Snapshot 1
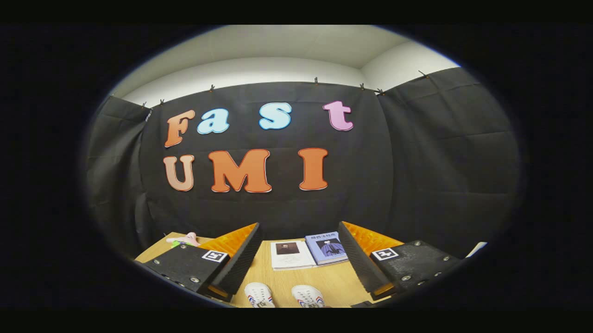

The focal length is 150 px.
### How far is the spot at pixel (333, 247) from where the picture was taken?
26.4 inches

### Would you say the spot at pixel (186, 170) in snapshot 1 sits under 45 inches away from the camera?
Yes

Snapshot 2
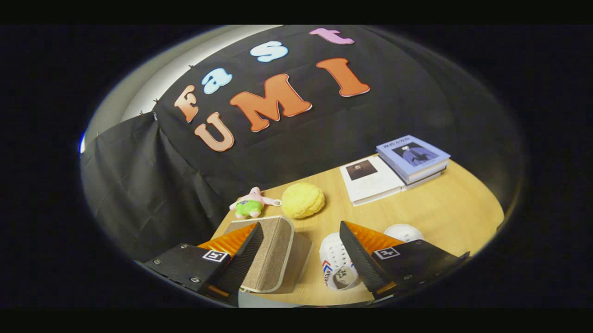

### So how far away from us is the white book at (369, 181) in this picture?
19.0 inches

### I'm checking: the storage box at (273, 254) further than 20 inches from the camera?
No

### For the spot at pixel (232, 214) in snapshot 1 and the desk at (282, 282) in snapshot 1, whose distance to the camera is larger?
The spot at pixel (232, 214) in snapshot 1

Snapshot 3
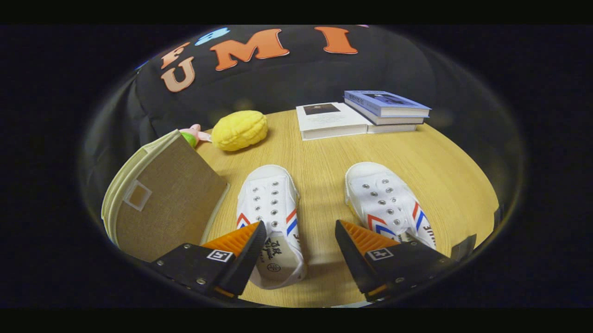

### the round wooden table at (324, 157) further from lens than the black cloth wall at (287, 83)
No

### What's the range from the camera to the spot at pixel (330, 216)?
8.0 inches

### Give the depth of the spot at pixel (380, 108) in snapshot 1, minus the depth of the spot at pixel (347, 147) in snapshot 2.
8.6 inches

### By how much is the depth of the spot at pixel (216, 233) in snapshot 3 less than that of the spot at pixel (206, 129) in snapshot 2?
25.2 inches

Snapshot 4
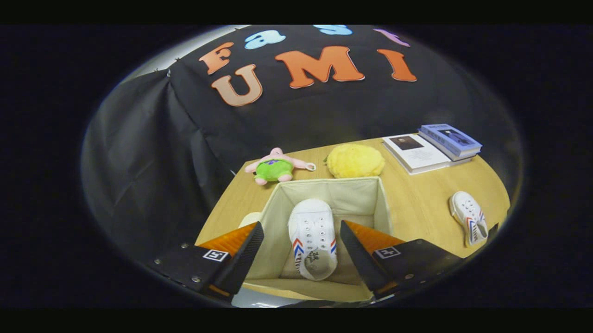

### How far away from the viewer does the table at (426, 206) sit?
10.8 inches

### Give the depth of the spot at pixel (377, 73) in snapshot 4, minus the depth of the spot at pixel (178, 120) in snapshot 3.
-7.2 inches

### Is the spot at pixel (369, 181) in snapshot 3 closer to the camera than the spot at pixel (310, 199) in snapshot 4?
Yes

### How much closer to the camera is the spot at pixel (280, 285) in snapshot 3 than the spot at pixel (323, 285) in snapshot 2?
6.1 inches

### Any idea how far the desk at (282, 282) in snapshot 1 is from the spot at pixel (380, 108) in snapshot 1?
56.8 inches

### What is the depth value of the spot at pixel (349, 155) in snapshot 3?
11.6 inches

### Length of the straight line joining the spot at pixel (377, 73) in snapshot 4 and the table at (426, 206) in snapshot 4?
27.5 inches

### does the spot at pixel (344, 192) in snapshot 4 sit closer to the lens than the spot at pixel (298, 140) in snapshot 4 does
Yes

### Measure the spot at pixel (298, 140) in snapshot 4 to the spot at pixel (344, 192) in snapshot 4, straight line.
24.8 inches

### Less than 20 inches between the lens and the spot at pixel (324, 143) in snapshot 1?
No

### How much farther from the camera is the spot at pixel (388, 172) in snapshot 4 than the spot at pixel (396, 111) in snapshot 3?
5.9 inches

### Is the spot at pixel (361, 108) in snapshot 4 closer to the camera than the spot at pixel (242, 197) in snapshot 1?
Yes

